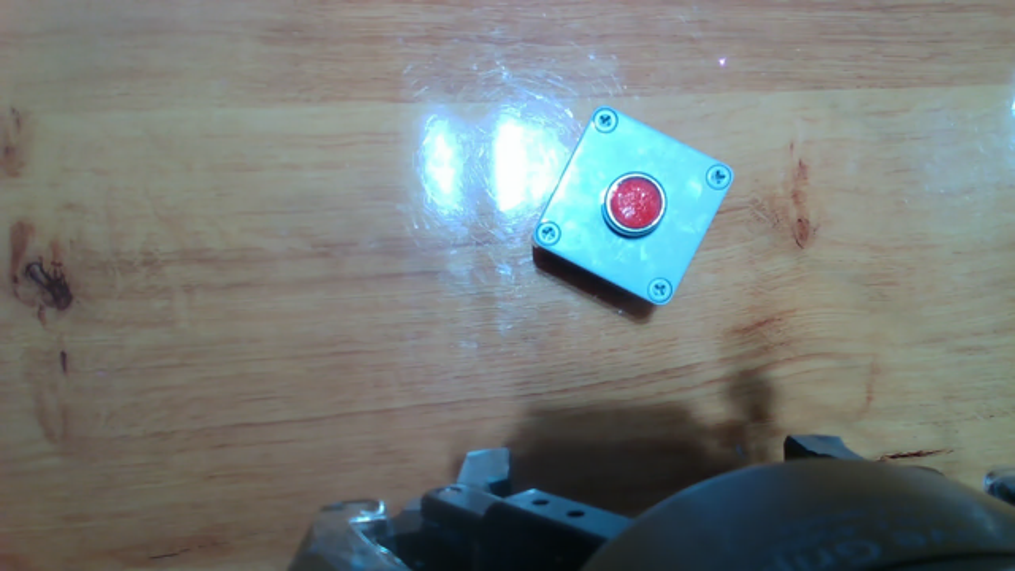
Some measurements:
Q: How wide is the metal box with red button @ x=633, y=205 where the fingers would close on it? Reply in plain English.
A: 72 mm, roughly.
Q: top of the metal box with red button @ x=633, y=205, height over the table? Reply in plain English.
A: It reaches 96 mm.
